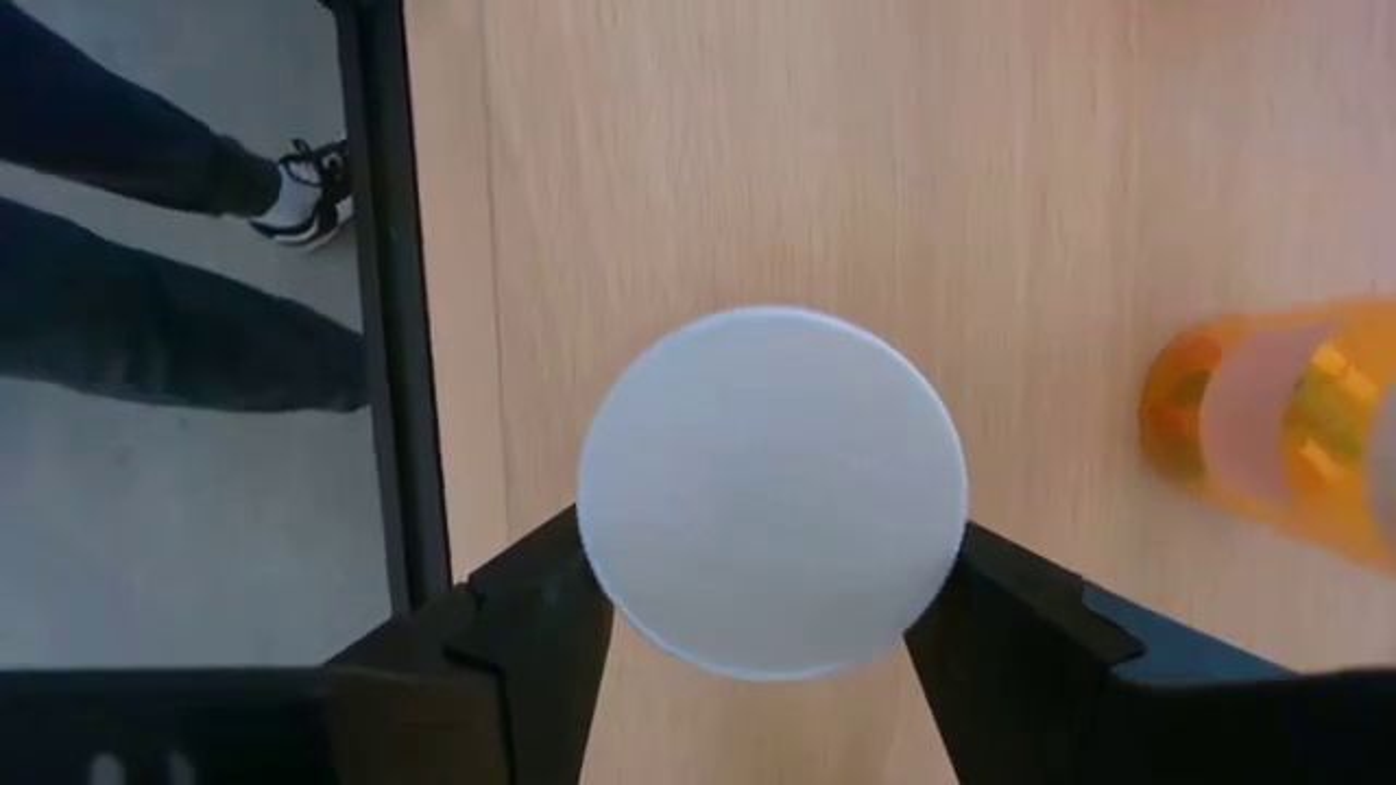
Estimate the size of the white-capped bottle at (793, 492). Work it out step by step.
Physical span ≈ 4.4 cm
Endpoints: (576, 492), (967, 492)
Span in pixels = 967 − 576 = 391 px
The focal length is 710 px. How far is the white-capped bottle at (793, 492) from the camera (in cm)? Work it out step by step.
Depth = focal length × physical span / span in pixels = 710 × 4.4 / 391 = 8.0 cm
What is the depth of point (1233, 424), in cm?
11.0
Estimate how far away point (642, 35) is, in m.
0.143
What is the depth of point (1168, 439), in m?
0.128
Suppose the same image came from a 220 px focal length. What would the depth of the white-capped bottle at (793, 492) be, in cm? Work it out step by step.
Depth = focal length × physical span / span in pixels = 220 × 4.4 / 391 = 2.5 cm
